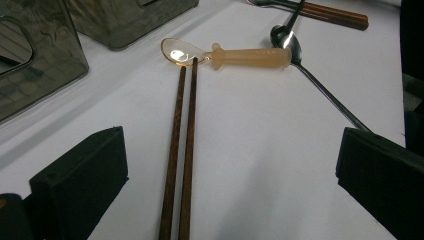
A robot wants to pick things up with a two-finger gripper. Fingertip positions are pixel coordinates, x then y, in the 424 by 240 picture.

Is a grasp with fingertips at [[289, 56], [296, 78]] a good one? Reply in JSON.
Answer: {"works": false, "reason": "slips"}

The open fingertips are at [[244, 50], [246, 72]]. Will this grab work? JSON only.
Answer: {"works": true}

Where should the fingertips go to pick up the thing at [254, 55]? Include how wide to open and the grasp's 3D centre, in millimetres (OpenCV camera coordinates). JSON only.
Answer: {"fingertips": [[258, 44], [263, 81]], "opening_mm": 62, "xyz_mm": [51, -61, 226]}

